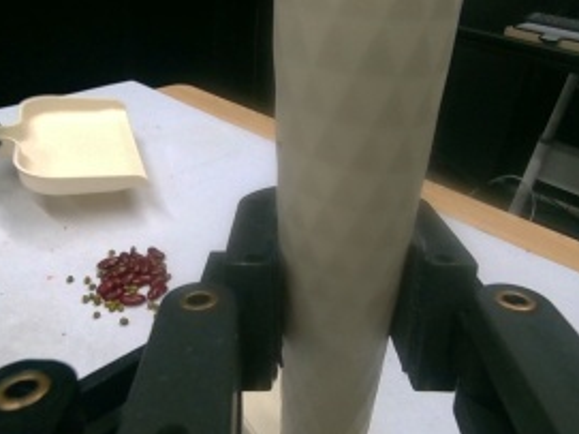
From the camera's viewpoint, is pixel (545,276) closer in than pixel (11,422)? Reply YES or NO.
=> NO
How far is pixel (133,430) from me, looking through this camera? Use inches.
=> 1.9 inches
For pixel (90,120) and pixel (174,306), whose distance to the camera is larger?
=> Pixel (90,120)
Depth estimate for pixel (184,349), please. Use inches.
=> 2.4 inches
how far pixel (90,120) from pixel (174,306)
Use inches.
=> 19.0 inches
